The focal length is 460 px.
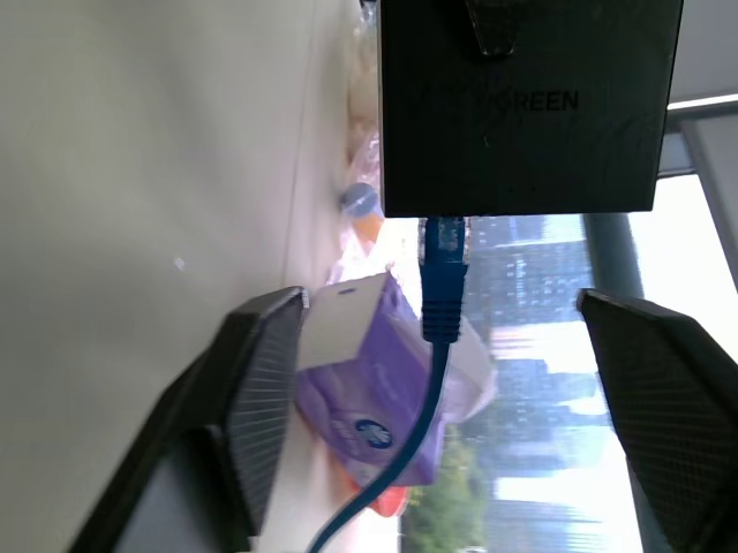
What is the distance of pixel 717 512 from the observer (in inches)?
2.50

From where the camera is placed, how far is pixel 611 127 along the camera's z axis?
8.8 centimetres

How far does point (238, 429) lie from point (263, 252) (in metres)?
0.22

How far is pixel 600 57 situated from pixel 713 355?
0.06 metres

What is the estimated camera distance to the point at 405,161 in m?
0.09

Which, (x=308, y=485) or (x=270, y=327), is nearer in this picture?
(x=270, y=327)

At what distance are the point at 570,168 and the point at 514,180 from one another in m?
0.01

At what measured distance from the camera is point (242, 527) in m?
0.07

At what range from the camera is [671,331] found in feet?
0.24

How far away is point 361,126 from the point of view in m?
0.42

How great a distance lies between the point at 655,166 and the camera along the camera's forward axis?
0.09 m

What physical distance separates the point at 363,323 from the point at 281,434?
0.19 meters

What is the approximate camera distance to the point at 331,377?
278mm

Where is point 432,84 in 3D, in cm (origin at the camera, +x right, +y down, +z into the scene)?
(1.3, -3.7, 8.7)

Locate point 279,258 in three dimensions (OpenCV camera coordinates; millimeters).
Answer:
(-53, -11, 293)

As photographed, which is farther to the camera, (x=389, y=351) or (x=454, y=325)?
(x=389, y=351)

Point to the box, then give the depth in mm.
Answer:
(525, 104), 87 mm

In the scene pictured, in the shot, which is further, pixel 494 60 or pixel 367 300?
pixel 367 300
